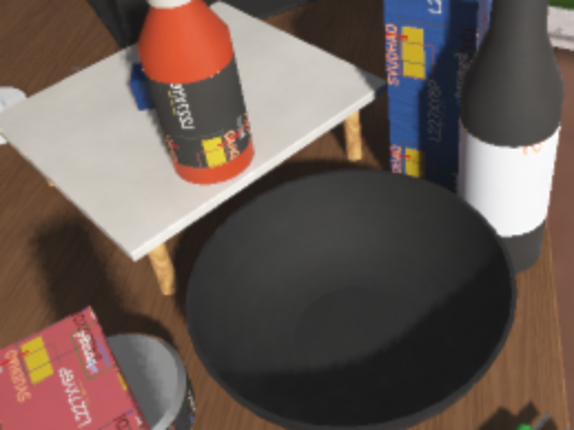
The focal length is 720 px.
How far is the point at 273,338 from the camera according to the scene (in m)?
0.475

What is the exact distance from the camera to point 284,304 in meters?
0.493

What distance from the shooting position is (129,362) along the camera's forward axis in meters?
0.443

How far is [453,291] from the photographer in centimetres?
46.7

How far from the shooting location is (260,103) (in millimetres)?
549

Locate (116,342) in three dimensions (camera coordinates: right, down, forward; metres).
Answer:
(-0.104, 0.077, 0.454)

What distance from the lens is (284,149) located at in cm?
50.6

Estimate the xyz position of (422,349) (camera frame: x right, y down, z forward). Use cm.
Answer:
(8.5, 8.4, 45.5)

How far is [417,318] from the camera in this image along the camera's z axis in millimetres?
472

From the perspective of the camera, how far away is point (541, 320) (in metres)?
0.463

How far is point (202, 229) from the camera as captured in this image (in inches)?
22.20
